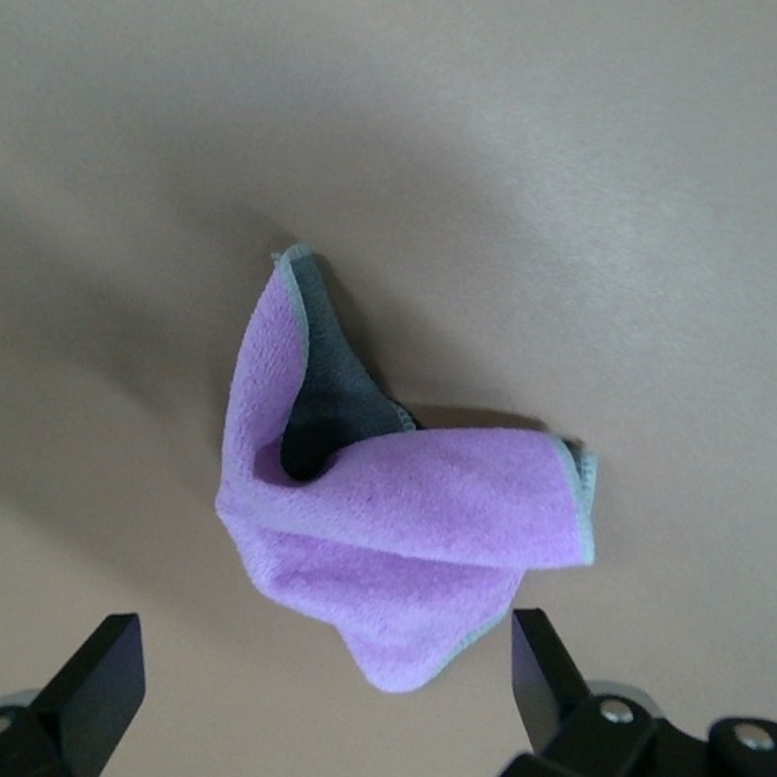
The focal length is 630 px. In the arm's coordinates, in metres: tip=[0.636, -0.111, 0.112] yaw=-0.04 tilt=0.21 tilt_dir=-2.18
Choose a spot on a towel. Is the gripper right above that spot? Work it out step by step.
Towel: pixel (397, 533)
Going straight down, the gripper lands at: (355, 524)
Error right in the image ~ 0.014 m
Error up in the image ~ -0.005 m
Image right, in the arm's axes = (cos(yaw), sin(yaw)) = (cos(-0.04), sin(-0.04)) = (0.999, -0.040)
Image up, in the arm's axes = (-sin(yaw), cos(yaw)) = (0.040, 0.999)
Move = error right * image right + error up * image up = 0.014 * (0.999, -0.040) + (-0.005) * (0.040, 0.999) = (0.014, -0.006) m
New position = tip + move = (0.636, -0.111) + (0.014, -0.006) = (0.650, -0.117) m
Length of the move = sqrt(0.014**2 + (-0.006)**2) = 0.015 m
Lined up (within 0.02 m)? 0.015 < 0.02, so yes
